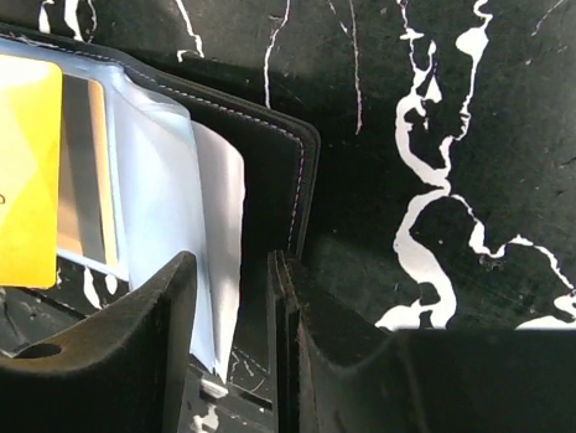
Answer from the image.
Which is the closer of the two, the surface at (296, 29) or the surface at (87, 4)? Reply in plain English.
Looks like the surface at (296, 29).
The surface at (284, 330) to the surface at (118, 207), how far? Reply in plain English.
Estimated: 11.5 centimeters.
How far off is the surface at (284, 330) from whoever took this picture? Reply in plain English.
It's about 10.0 centimeters away.
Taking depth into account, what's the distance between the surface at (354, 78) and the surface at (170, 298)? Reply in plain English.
approx 8.0 centimeters
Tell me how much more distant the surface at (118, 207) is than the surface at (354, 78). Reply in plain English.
Depth difference is 5.1 centimeters.
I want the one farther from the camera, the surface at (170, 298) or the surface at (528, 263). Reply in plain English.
It would be the surface at (528, 263).
